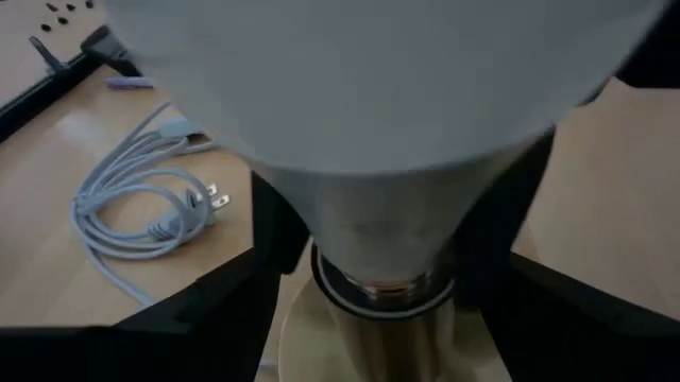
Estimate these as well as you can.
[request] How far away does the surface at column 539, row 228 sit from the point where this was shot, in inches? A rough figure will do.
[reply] 7
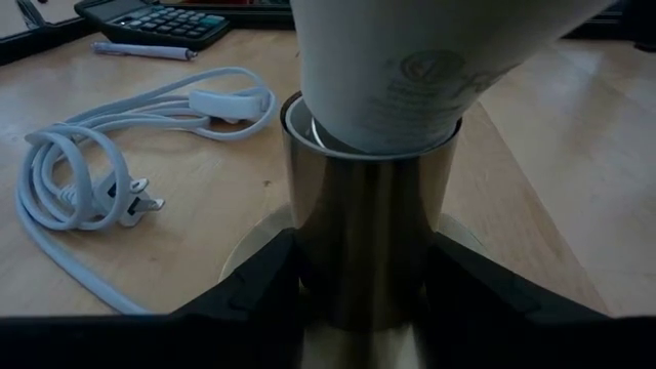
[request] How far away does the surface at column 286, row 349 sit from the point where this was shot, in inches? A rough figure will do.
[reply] 3
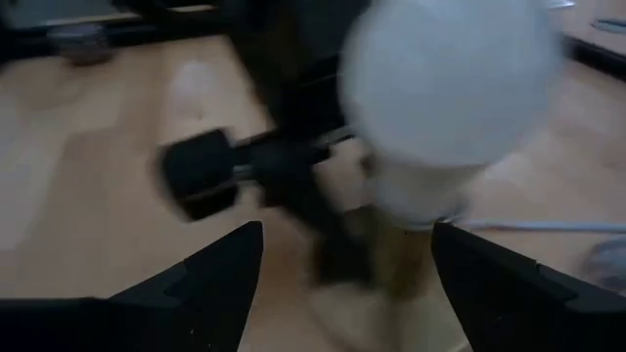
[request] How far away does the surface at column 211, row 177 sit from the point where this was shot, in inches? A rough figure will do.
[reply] 6
